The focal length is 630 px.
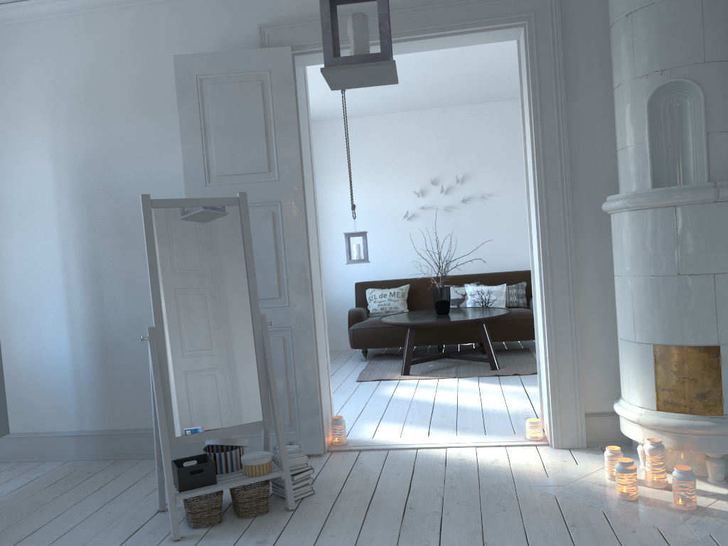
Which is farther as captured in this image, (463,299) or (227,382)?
(463,299)

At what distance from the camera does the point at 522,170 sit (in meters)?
7.32

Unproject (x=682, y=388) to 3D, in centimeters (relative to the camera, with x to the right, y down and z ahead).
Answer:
(145, 47, 286)

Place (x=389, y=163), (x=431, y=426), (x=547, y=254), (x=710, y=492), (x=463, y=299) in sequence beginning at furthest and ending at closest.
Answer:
1. (x=389, y=163)
2. (x=463, y=299)
3. (x=431, y=426)
4. (x=547, y=254)
5. (x=710, y=492)

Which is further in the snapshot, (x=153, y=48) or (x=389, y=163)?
(x=389, y=163)

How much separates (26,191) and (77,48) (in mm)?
935

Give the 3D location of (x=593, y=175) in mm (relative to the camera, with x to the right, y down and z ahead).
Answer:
(1245, -593, 3422)

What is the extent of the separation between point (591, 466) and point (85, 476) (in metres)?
2.78

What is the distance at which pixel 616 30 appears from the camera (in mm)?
3053

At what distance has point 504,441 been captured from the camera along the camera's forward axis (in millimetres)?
3634

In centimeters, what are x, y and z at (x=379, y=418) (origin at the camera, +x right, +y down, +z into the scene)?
(11, 94, 441)

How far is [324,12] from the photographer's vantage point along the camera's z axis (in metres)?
1.91

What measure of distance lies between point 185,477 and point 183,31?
2547 mm

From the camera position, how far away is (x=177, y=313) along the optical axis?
287 cm

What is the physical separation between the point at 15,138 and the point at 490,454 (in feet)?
11.3

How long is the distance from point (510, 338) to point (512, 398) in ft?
6.10

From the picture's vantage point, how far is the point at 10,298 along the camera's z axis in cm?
400

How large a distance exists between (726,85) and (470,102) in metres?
4.66

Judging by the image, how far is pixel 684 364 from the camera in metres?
2.85

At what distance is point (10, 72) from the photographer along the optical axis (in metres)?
3.91

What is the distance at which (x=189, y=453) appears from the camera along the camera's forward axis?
12.6 ft

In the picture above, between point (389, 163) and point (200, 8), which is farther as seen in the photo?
point (389, 163)

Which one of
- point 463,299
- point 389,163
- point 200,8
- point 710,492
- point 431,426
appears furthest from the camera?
point 389,163
